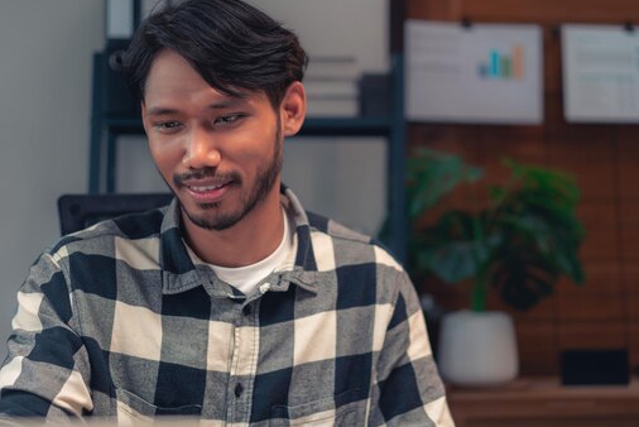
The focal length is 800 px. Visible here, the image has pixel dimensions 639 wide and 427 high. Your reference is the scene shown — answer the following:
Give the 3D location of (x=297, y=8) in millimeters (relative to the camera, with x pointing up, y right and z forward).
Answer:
(502, -54, 1970)

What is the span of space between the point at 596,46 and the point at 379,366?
1286 millimetres

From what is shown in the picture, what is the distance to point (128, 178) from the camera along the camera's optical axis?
1.93 m

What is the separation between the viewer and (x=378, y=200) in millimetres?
1977

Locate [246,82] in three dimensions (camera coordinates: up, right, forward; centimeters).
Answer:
(16, -9, 101)

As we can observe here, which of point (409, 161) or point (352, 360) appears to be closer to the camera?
point (352, 360)

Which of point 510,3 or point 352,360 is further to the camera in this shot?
point 510,3

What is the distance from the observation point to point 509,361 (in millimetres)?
1798

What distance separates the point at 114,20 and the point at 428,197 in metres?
0.74

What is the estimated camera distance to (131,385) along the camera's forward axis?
1.05 metres

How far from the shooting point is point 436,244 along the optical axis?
1.78 meters

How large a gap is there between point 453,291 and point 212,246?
1.03 m

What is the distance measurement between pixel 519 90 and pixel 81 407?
1.45 meters

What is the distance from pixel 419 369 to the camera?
114 centimetres

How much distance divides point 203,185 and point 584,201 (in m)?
1.37

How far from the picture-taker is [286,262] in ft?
3.75

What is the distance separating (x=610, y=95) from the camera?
2.06 metres

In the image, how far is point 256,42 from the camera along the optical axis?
1.03m

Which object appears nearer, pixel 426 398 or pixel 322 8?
pixel 426 398

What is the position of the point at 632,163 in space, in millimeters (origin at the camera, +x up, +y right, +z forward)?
(132, 826, 2111)

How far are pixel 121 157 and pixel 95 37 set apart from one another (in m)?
0.29
